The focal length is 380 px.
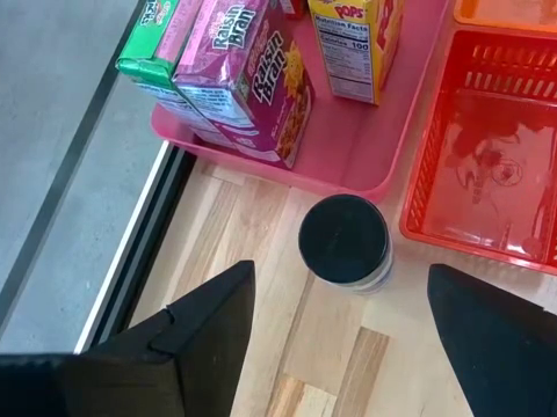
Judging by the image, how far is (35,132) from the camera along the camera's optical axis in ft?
5.21

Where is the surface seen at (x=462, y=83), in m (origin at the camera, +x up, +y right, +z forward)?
(0.098, 0.145, 0.285)

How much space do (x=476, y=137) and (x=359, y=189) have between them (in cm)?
9.8

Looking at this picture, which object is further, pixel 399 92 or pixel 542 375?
pixel 399 92

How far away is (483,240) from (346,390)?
0.15 metres

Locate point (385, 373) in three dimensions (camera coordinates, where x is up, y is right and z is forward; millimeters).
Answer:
(-117, 76, 258)

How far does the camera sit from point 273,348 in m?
0.29

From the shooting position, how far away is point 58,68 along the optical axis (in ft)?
5.40

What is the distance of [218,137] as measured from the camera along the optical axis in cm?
28.7

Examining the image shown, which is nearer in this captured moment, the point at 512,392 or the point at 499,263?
the point at 512,392

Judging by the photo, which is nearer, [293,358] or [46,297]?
[293,358]

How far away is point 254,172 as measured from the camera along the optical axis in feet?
1.02

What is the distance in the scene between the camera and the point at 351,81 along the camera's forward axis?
28.5 cm

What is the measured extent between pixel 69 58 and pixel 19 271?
0.89 metres

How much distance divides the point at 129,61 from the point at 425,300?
0.25 meters

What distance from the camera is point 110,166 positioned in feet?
4.66

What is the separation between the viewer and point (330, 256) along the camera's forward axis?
0.18m

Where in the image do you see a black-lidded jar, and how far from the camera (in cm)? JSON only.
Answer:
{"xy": [344, 241], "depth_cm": 18.0}
